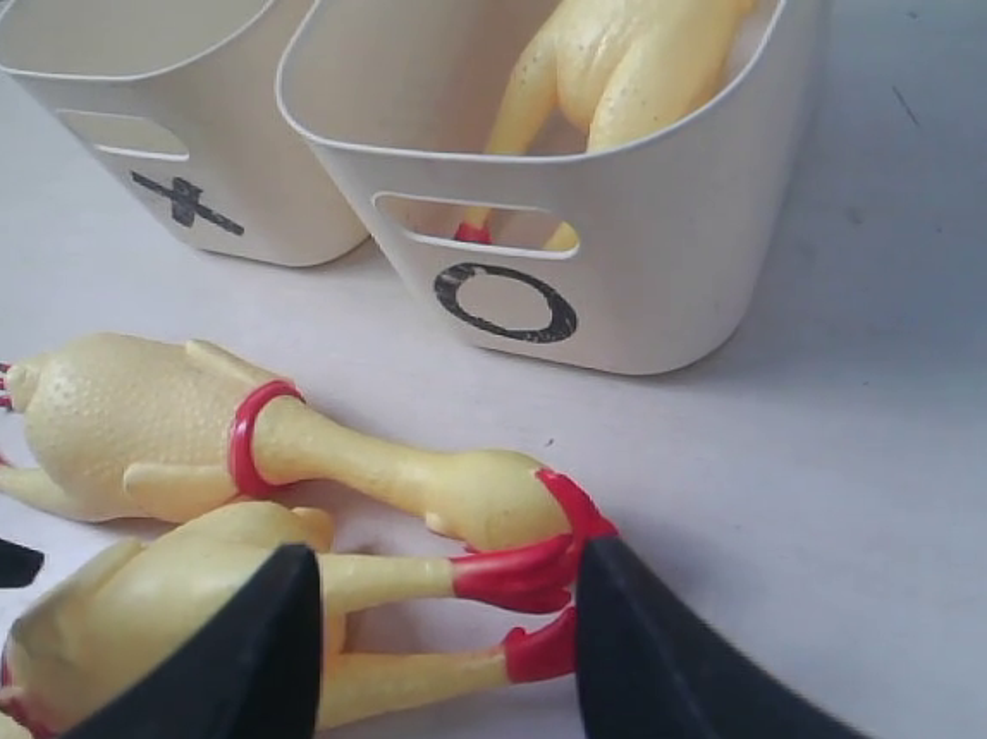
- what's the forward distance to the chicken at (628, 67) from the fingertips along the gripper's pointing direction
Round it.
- approximately 10 inches
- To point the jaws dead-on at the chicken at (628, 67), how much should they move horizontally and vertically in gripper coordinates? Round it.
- right: 3 inches and up: 3 inches
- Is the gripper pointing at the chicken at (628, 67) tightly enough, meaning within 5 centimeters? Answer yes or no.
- no
